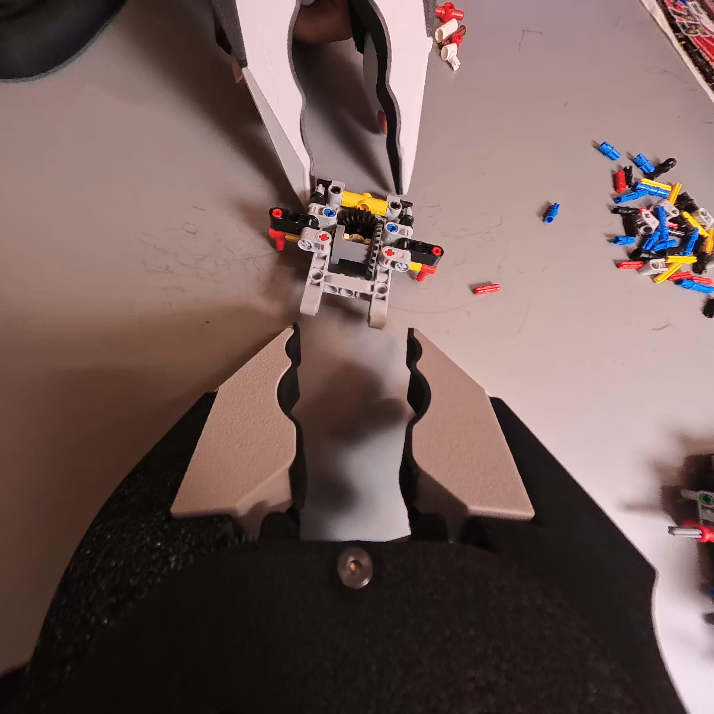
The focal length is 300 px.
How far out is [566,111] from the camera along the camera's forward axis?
0.723ft

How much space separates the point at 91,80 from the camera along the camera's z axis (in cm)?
17.2

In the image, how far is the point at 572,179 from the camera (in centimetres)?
20.8

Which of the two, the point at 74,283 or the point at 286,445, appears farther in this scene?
the point at 74,283

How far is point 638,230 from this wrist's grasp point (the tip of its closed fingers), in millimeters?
206

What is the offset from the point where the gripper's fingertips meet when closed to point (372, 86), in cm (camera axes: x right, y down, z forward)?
(0.9, -14.5, 2.3)

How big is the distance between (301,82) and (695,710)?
40.9 centimetres

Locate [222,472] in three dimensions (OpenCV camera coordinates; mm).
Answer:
(-31, 27, 69)

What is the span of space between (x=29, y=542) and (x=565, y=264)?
31.1cm

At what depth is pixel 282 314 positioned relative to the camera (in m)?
0.161

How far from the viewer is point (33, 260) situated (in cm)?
14.8

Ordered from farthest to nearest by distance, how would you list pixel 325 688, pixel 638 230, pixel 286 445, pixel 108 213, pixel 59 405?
pixel 638 230 → pixel 108 213 → pixel 59 405 → pixel 286 445 → pixel 325 688

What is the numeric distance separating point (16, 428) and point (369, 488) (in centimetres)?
16.1

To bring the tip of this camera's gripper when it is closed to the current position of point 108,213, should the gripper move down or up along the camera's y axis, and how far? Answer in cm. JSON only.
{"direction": "up", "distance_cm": 6.1}

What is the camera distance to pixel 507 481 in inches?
2.65

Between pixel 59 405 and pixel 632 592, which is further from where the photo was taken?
pixel 59 405

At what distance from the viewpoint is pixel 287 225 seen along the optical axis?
0.477 feet

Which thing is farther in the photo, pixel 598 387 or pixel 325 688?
pixel 598 387

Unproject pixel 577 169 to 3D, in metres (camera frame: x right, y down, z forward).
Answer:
(0.155, -0.132, 0.211)

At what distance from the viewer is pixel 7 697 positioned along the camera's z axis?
10.8 centimetres

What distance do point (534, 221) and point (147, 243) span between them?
0.232 metres

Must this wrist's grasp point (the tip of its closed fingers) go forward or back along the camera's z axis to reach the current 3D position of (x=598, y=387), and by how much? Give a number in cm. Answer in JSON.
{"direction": "forward", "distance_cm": 2.5}

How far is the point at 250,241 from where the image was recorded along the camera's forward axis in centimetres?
16.6

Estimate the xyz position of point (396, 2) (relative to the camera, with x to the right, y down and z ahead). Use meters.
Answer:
(0.017, -0.152, 0.129)

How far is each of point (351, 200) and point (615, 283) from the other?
0.178 m

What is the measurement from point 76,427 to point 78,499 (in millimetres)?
31

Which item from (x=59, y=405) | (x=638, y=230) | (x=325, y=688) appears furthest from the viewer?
(x=638, y=230)
